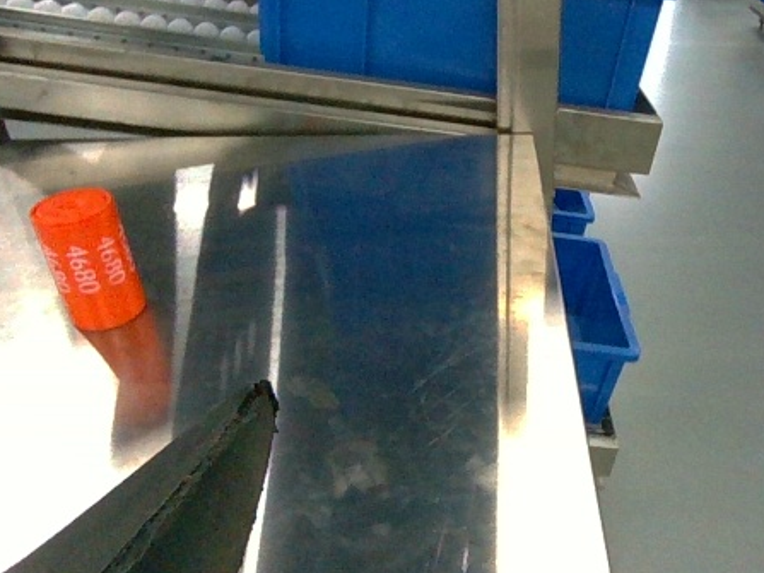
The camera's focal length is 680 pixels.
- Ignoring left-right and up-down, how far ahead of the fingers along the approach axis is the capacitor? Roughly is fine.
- About 283 millimetres.
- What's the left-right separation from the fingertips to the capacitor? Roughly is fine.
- Left by 260 millimetres.
